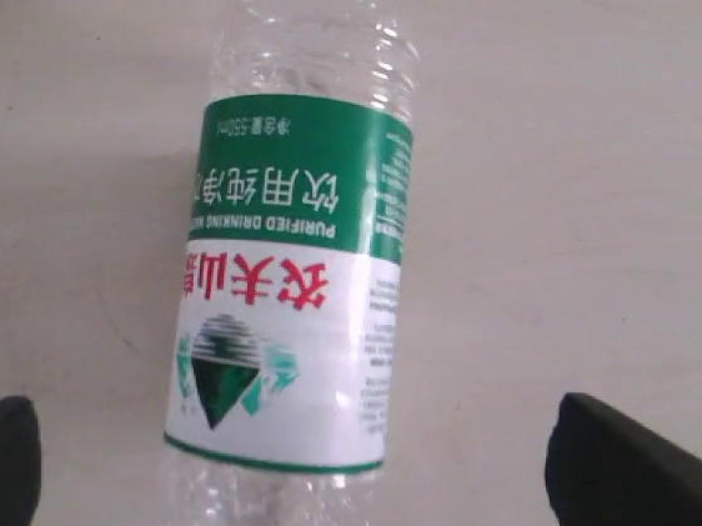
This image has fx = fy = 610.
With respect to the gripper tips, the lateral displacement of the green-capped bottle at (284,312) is 3 mm left.
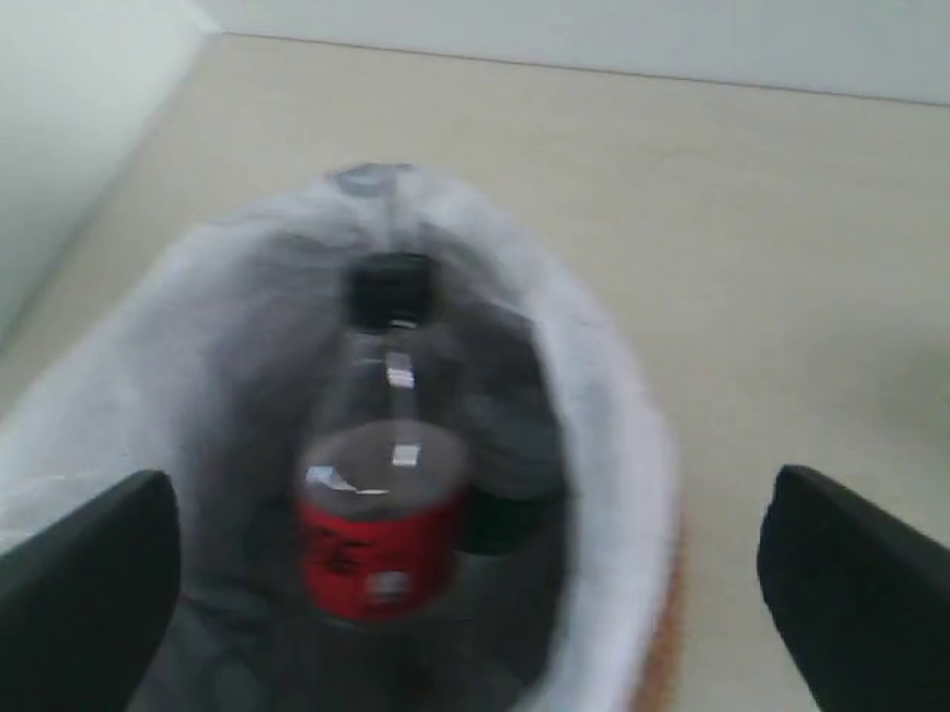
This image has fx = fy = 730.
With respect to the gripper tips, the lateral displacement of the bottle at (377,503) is 32 mm left.
